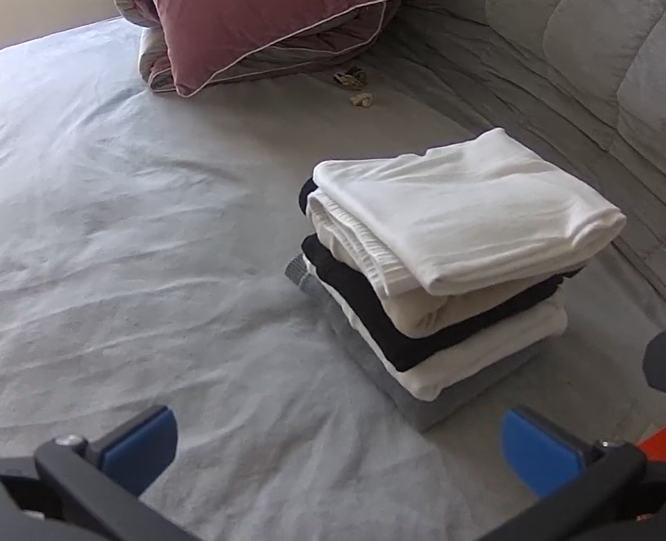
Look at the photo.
Q1. Where along the depth axis is the spot at pixel (81, 207), counting from the camera?
(A) 92.8 centimetres (B) 149.2 centimetres (C) 57.7 centimetres (D) 35.9 centimetres
A1. (C)

Q2. How do the spot at pixel (83, 89) and the spot at pixel (223, 205) compare, which is closer to the camera?
(A) the spot at pixel (83, 89) (B) the spot at pixel (223, 205)
A2. (B)

Q3. Can you tell how far the spot at pixel (381, 339) is from the camera?
(A) 35.1 centimetres (B) 67.4 centimetres
A3. (A)

Q4. From the camera, how far is the grey bed sheet at (39, 234)?
(A) 53.8 centimetres (B) 100.9 centimetres
A4. (A)

Q5. If you measured from the camera, how much farther would the spot at pixel (172, 118) be than the spot at pixel (431, 248)?
(A) 47.4 centimetres (B) 85.1 centimetres
A5. (A)

Q6. Distance of the spot at pixel (431, 248) relative to the grey bed sheet at (39, 234)?
(A) 25.0 centimetres (B) 94.6 centimetres (C) 48.6 centimetres
A6. (C)

Q7. Between the spot at pixel (98, 267) and the spot at pixel (172, 118), how far is it?
(A) 34.8 centimetres (B) 72.5 centimetres (C) 50.2 centimetres
A7. (A)

